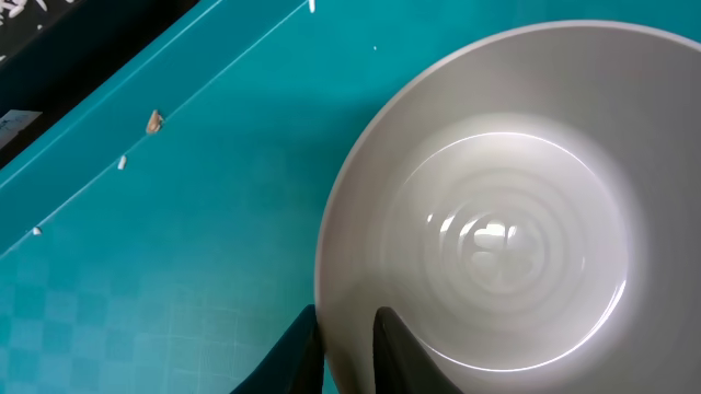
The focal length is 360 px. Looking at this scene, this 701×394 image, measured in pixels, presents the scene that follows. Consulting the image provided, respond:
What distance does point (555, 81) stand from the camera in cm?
9.6

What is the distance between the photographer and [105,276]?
13.6 cm

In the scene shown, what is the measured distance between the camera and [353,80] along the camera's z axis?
13.1 centimetres

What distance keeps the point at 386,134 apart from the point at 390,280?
49 mm

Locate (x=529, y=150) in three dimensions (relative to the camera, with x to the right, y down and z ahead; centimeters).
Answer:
(6.0, -1.5, 11.6)

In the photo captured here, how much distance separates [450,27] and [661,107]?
0.070 meters

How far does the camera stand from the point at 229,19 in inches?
4.85

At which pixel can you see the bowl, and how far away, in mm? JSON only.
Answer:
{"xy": [494, 219], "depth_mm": 120}

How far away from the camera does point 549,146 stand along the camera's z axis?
4.51 inches

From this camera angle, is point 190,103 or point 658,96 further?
point 190,103

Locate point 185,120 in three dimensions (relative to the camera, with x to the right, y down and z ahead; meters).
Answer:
(-0.061, -0.028, 0.134)

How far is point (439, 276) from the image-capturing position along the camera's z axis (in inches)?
4.76

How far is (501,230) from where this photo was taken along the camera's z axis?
12.0 cm

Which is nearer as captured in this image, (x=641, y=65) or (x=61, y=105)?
(x=641, y=65)

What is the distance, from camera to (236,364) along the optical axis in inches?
5.31

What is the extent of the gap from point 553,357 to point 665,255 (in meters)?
0.048

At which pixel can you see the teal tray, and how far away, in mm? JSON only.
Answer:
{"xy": [164, 273], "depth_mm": 135}

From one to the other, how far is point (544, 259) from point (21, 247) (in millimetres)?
195
